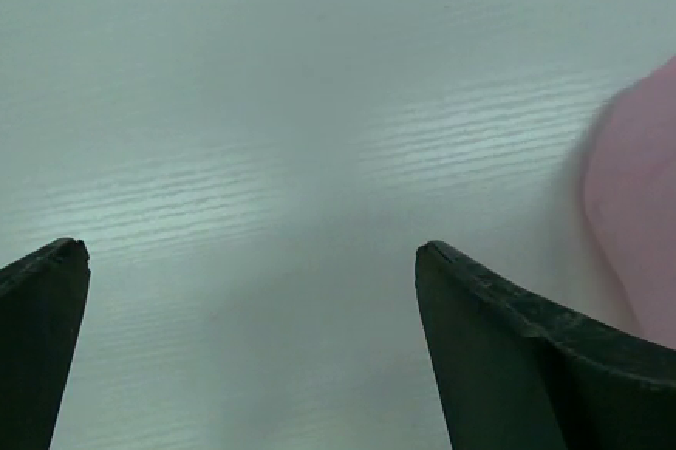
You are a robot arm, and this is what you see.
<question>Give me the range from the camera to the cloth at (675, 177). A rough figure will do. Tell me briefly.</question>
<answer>Close to 11 inches.</answer>
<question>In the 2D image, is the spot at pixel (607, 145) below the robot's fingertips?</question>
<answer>No.</answer>
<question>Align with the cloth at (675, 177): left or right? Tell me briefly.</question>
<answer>Hmm, right.</answer>
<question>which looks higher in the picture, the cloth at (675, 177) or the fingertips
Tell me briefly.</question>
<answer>In the picture, the cloth at (675, 177) appears higher than the fingertips.</answer>
